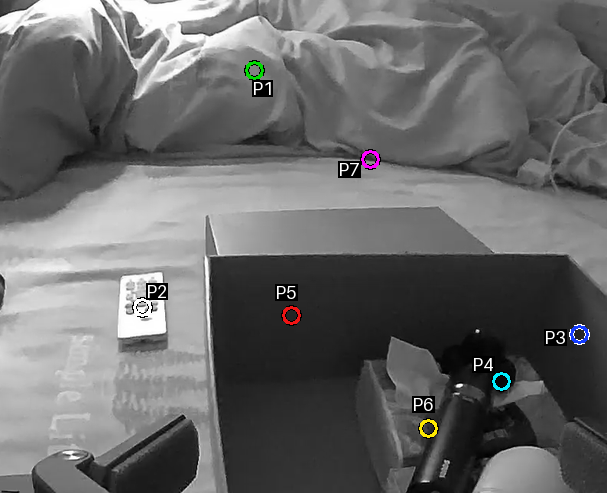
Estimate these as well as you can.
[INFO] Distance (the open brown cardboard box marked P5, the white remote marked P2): 18 cm
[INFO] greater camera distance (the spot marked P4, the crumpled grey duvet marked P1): The crumpled grey duvet marked P1
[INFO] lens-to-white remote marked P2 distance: 51 cm
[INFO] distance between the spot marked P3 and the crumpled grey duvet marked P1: 77 cm
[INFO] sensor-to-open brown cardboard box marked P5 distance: 39 cm
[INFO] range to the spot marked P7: 102 cm
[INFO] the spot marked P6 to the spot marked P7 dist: 75 cm
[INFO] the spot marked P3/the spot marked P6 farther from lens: The spot marked P3
